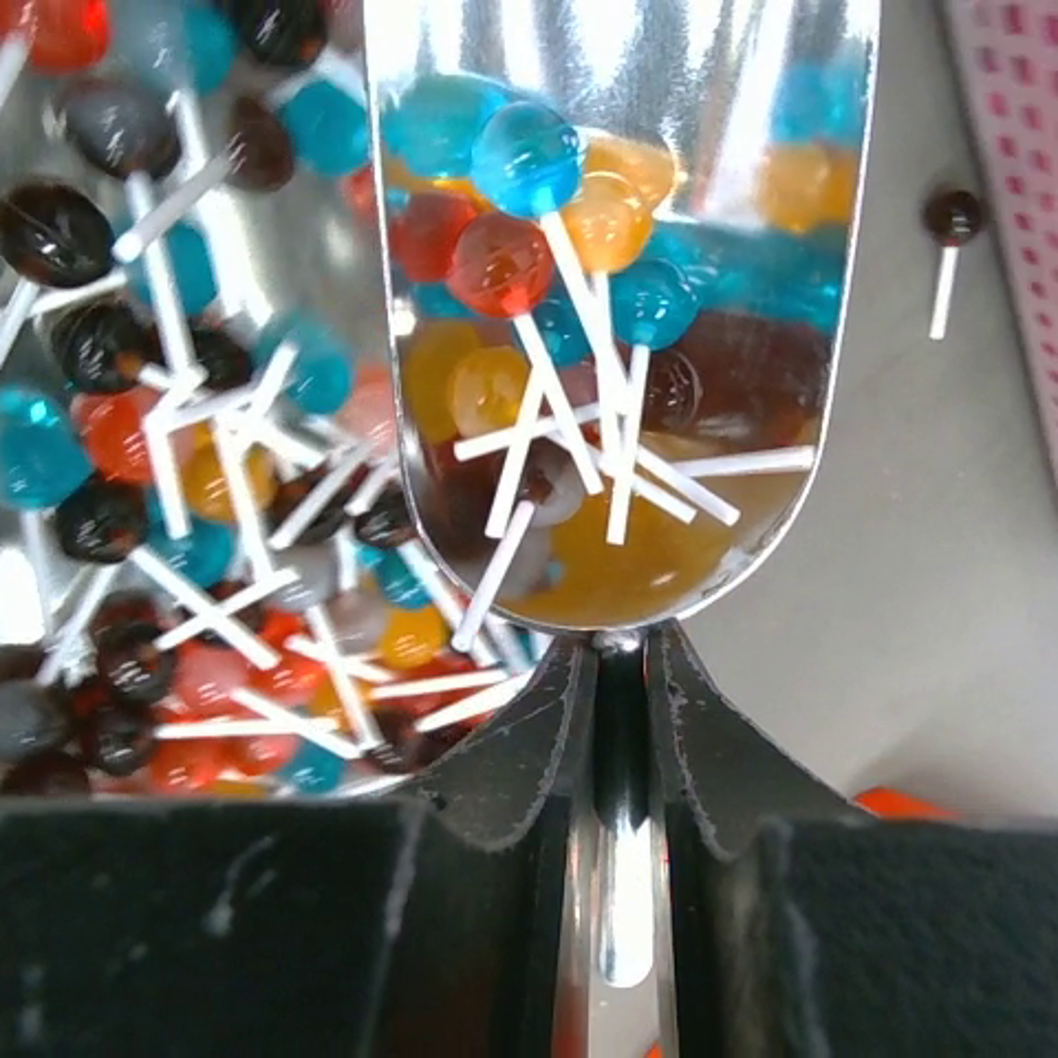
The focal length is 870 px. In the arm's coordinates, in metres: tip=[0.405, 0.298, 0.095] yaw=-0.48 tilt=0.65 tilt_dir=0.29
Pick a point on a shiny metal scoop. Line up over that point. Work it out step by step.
Shiny metal scoop: at (609, 62)
Going straight down, the gripper lands at: (486, 504)
Offset right in the picture ≈ -0.002 m
Offset up in the picture ≈ 0.090 m
Picture right, in the arm's axes = (cos(yaw), sin(yaw)) = (cos(-0.48), sin(-0.48)) = (0.887, -0.462)
Picture up, in the arm's axes = (-sin(yaw), cos(yaw)) = (0.462, 0.887)
Move = offset right × picture right + offset up × picture up = -0.002 × (0.887, -0.462) + 0.090 × (0.462, 0.887) = (0.040, 0.081) m
New position = tip + move = (0.405, 0.298) + (0.040, 0.081) = (0.445, 0.379) m
Distance to move = √(0.040² + 0.081²) = 0.090 m
Lined up before the move (within 0.02 m)? 0.090 ≥ 0.02, so no
